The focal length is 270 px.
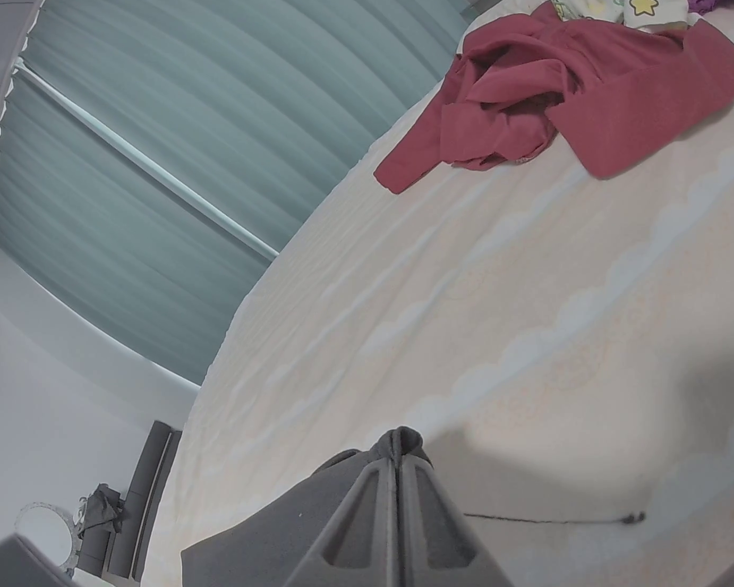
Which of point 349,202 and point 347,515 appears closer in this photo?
point 347,515

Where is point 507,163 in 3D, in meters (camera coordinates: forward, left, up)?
(0.200, -0.113, 0.109)

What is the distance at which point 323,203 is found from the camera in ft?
3.473

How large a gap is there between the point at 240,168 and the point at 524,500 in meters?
1.617

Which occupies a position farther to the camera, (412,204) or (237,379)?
(237,379)

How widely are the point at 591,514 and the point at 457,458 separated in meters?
0.056

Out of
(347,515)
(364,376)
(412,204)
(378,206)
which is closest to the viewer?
(347,515)

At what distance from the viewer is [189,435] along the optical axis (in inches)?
25.66

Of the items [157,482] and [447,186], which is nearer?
[447,186]

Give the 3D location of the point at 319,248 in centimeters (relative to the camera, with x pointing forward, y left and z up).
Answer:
(57.1, 9.8, 9.4)

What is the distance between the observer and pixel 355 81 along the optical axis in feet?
3.757

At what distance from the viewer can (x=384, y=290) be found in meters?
0.232

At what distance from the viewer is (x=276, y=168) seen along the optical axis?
4.420ft

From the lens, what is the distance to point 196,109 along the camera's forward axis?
113.1 cm

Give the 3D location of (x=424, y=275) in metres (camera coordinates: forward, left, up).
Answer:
(0.196, -0.041, 0.013)

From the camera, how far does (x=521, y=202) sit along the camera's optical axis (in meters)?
0.159

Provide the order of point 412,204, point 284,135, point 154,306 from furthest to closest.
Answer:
point 154,306
point 284,135
point 412,204

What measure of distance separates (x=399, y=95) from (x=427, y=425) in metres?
1.491

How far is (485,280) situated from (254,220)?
156.3cm

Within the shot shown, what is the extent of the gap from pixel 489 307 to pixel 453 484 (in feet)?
0.280

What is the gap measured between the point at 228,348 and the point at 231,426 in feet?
1.936

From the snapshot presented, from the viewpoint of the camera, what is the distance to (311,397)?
22.5 centimetres

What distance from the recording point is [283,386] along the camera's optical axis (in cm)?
28.7
